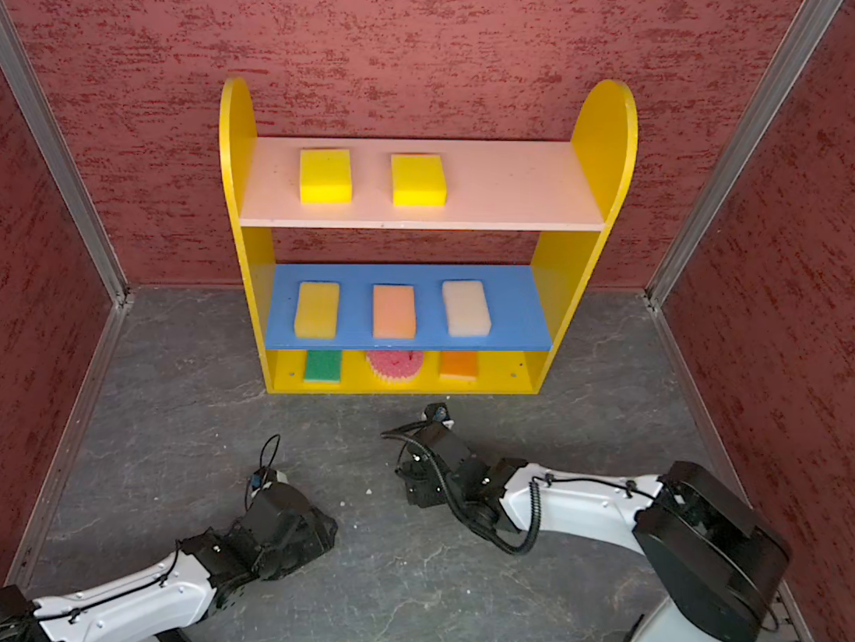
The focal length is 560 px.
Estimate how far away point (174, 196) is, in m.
1.10
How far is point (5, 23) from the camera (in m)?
0.84
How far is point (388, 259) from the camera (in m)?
1.19
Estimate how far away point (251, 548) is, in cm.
66.6
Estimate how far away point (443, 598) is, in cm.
83.1
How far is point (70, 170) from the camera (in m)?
1.03
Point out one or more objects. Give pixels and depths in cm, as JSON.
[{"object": "pale pink sponge", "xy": [467, 306], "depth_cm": 99.1}, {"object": "salmon pink sponge", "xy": [394, 305], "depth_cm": 98.3}, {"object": "dark yellow sponge", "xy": [317, 313], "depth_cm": 98.0}, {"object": "green yellow sponge", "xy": [322, 365], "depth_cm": 107.1}]
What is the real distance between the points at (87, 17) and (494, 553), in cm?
102.3
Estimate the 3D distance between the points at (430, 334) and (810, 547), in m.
0.66
